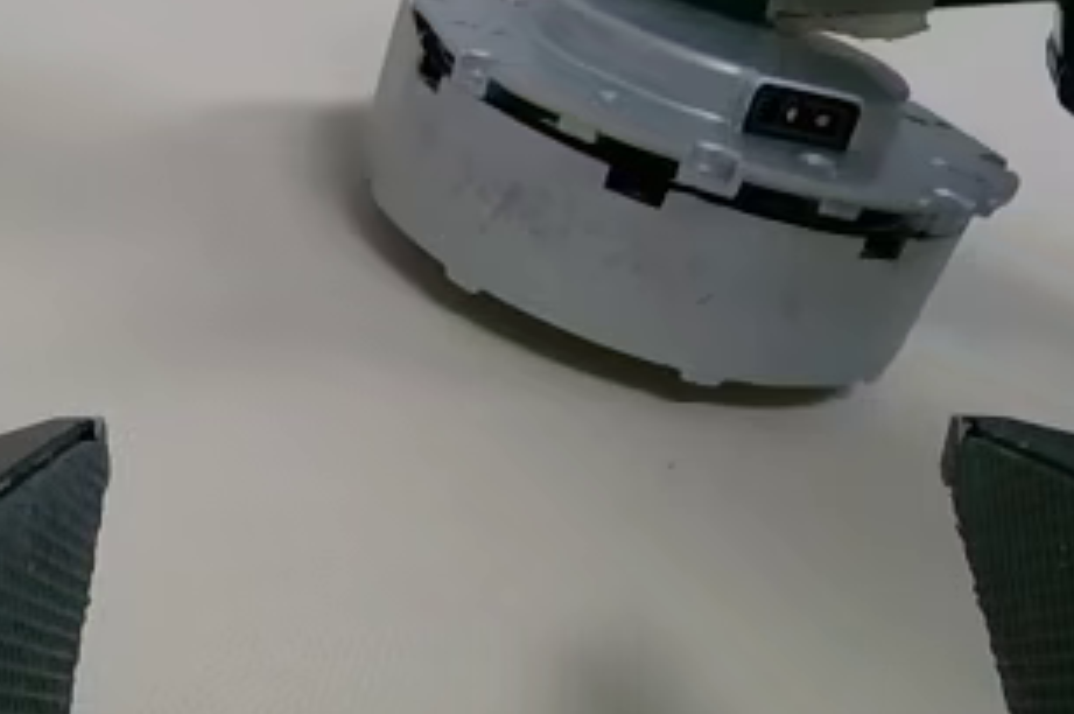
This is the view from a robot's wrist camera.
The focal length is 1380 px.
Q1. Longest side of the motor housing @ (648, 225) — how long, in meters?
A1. 0.091 m

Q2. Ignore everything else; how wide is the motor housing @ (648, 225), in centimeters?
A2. 5.1 cm

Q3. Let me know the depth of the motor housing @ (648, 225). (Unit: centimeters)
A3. 19.4 cm

